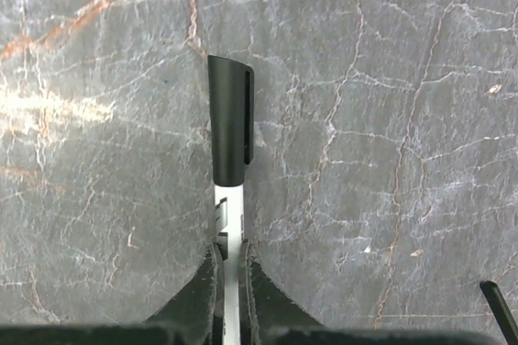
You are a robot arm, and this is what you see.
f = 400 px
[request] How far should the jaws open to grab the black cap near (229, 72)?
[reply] about 1.4 centimetres
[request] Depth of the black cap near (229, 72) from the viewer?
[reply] about 12.4 centimetres
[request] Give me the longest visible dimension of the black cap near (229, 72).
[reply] about 4.1 centimetres
